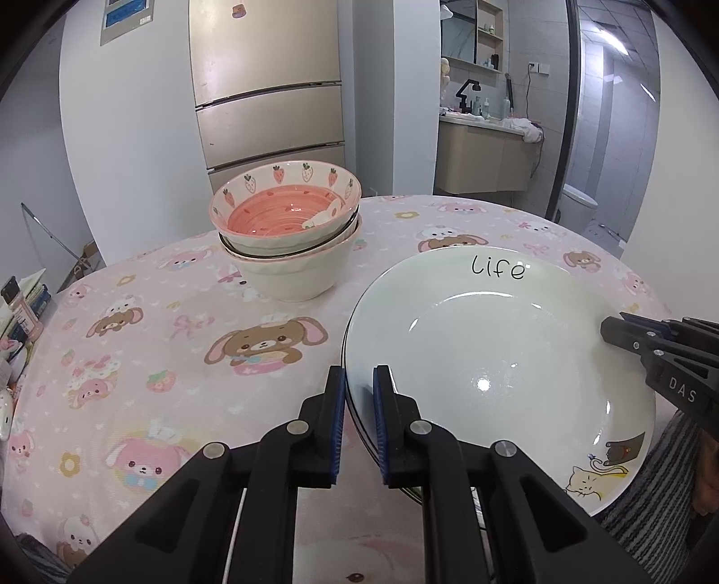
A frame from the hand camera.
Estimate how far from the lens the surface at 517,158 is. No need to be exact.
1315mm
For the surface at 334,433 and the surface at 364,280, whose distance to the camera is larger?
the surface at 364,280
So how far away from us is the surface at 439,173 in this picture? No need to be exact.
1331mm
State how much farther from the camera the surface at 362,97 is than the surface at 550,351. No need to be exact.
964mm
How far apart, point to point, are the surface at 439,173 and the surface at 362,97? No need to be exact.
587mm
Find the distance between the surface at 517,158 and the surface at 364,280. No need to be exact.
1671mm
What's the spatial distance between the surface at 334,433 and the surface at 550,351? No need to be exact.
185mm
